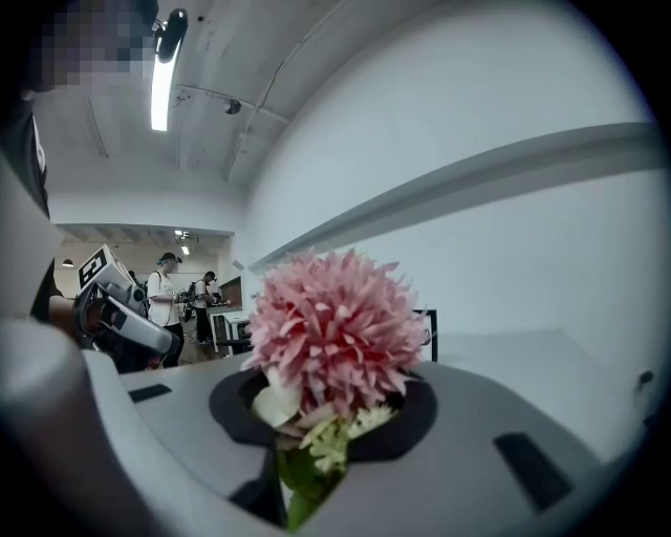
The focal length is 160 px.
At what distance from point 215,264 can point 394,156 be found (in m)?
4.562

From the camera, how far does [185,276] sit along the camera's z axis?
10.880 feet

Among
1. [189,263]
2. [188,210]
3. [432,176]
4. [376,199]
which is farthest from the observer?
[189,263]

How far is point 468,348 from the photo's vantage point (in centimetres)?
44.4

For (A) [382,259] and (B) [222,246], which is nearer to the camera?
(A) [382,259]

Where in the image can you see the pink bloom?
(330, 330)

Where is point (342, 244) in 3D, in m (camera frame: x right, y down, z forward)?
(0.091, -0.173, 1.139)

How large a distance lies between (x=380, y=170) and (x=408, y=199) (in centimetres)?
21.6

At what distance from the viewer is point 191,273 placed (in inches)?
135.16

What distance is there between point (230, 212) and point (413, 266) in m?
2.939

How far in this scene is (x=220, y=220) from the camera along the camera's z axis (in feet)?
7.685

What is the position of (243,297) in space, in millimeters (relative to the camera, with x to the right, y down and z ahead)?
(-1545, 515, 2633)

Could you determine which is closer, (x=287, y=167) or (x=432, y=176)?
(x=432, y=176)

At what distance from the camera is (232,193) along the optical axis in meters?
2.484

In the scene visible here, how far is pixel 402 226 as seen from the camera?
0.805 meters

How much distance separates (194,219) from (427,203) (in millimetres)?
3036

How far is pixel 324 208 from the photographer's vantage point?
3.446 ft

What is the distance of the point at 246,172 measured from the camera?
7.639ft
